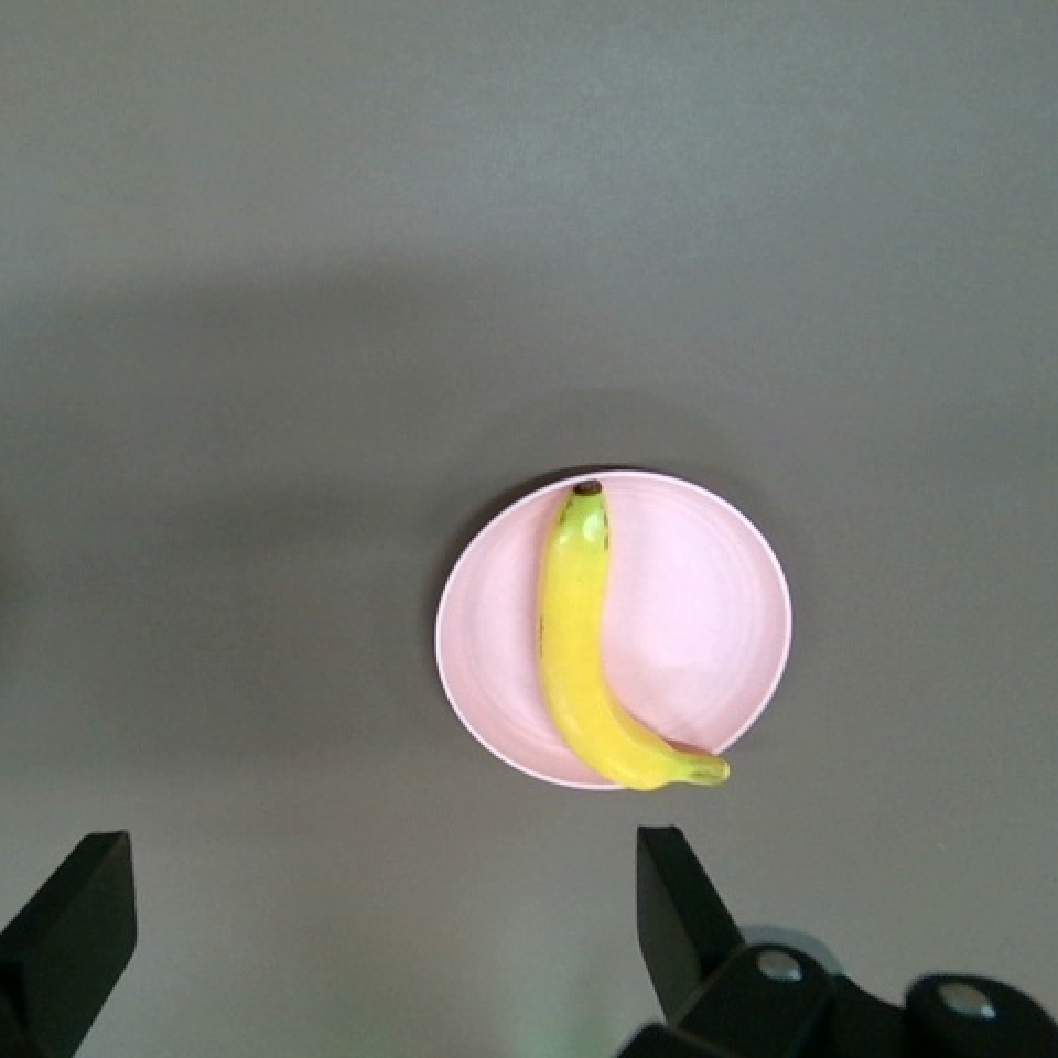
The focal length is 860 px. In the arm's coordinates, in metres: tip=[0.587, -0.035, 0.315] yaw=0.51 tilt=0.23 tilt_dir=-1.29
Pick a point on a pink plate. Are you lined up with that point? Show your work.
Pink plate: pixel (719, 607)
Spot straight below the gripper: (444, 447)
Error right in the picture ≈ 0.156 m
Error up in the picture ≈ -0.093 m
Picture right, in the arm's axes = (cos(yaw), sin(yaw)) = (cos(0.51), sin(0.51)) = (0.873, 0.488)
Picture up, in the arm's axes = (-sin(yaw), cos(yaw)) = (-0.488, 0.873)
Move = error right × picture right + error up × picture up = 0.156 × (0.873, 0.488) + (-0.093) × (-0.488, 0.873) = (0.182, -0.005) m
New position = tip + move = (0.587, -0.035) + (0.182, -0.005) = (0.769, -0.040) m
Distance to move = √(0.182² + (-0.005)²) = 0.182 m
Lined up (within 0.02 m)? 0.182 ≥ 0.02, so no
